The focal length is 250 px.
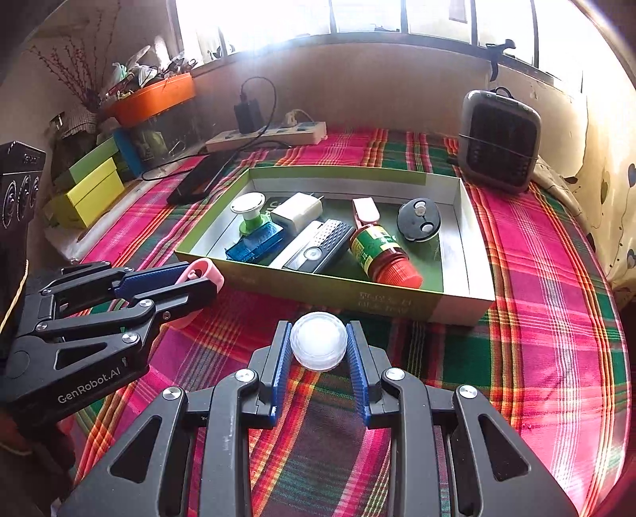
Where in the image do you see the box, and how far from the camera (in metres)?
(457, 304), 0.131 metres

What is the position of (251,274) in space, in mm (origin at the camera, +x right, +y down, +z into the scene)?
(-46, 5, 168)

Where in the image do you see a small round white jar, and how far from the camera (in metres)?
(318,345), 0.105 metres

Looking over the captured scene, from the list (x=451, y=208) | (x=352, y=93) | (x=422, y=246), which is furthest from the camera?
(x=352, y=93)

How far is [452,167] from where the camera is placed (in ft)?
1.017

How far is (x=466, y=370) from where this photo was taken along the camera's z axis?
126mm

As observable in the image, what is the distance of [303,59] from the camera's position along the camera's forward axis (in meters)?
0.372

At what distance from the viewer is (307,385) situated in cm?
13.7

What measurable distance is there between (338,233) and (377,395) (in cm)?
13.5

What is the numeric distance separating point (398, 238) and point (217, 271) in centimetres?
15.3

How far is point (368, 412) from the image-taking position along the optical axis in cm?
6.6

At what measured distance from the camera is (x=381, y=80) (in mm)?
362

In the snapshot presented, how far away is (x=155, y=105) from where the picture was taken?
0.371m

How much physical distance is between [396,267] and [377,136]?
362mm

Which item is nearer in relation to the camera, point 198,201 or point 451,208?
point 451,208

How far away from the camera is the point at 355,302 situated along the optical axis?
15.9 centimetres

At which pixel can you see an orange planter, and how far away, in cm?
(155, 100), 36.2 cm

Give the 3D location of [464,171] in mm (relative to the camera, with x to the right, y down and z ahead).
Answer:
(211, -136, 283)

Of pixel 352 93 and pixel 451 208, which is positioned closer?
pixel 451 208

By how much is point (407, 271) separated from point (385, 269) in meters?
0.015
